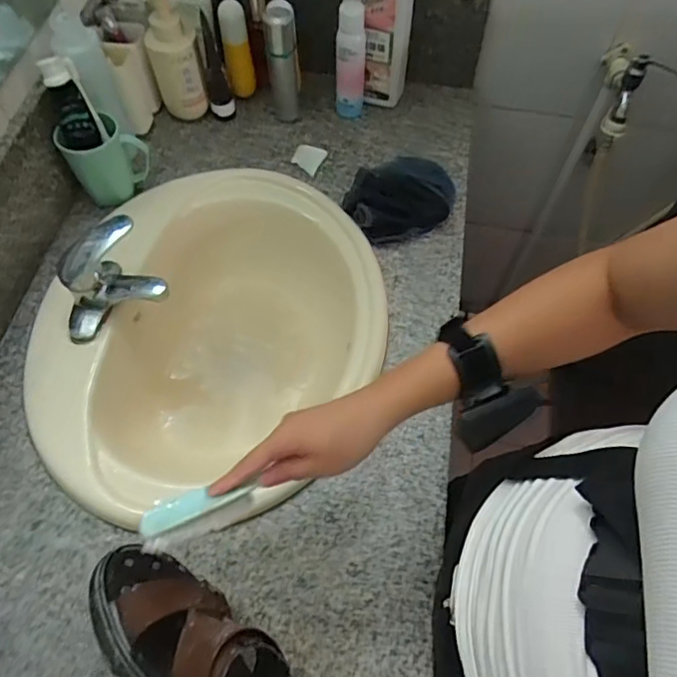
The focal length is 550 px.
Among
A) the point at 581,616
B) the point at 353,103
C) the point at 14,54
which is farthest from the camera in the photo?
the point at 353,103

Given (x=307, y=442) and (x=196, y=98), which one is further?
(x=196, y=98)

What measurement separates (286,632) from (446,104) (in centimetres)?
84.0

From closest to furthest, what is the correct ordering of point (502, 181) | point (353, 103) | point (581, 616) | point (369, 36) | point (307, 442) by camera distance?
point (581, 616) < point (307, 442) < point (369, 36) < point (353, 103) < point (502, 181)

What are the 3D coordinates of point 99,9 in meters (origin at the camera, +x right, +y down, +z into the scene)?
(-0.342, -0.470, 0.813)

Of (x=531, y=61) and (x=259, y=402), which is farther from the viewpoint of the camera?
(x=531, y=61)

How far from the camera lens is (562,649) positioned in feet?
1.05

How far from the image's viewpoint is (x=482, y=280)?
133.4 centimetres

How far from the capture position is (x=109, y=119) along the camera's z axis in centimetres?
76.3

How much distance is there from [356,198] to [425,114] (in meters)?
0.26

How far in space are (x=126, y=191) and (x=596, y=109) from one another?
0.79 meters

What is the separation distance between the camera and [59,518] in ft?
2.00

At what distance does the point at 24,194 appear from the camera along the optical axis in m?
0.73

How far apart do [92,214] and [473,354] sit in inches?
24.58

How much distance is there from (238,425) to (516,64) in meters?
0.72

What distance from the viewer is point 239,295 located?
2.770ft

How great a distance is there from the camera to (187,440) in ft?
2.48

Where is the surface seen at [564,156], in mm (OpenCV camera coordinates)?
(461, -370, 1146)

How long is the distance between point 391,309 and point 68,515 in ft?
1.52

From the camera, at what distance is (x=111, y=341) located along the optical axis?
0.72m

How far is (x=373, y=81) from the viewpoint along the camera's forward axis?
0.89 meters

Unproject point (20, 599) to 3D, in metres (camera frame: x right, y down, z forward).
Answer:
(-0.332, 0.273, 0.568)

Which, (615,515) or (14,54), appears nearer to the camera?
(615,515)
